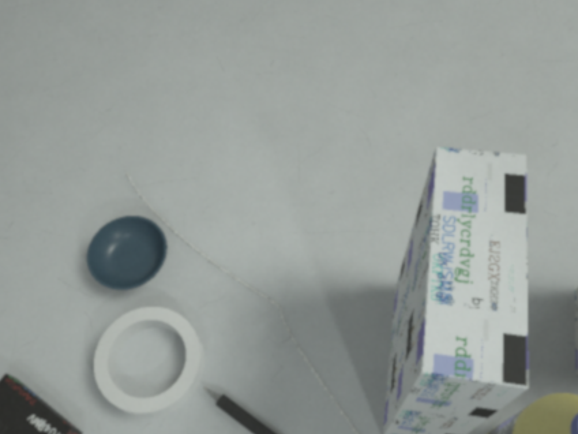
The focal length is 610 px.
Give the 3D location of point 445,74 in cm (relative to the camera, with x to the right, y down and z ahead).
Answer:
(18.3, -16.7, 73.7)

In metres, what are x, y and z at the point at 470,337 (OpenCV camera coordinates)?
(0.101, 0.067, 0.341)

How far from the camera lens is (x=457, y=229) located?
0.373 meters

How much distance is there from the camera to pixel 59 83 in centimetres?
76.4

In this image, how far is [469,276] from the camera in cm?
35.8

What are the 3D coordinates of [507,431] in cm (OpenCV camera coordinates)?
(16.4, 16.1, 45.5)

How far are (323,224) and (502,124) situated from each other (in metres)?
0.234

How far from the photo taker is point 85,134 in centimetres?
72.4

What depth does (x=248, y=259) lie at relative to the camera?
634 millimetres

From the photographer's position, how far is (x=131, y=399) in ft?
1.792

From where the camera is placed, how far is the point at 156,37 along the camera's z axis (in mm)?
792

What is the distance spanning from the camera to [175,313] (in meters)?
0.584

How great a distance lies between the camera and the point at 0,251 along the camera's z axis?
654 mm
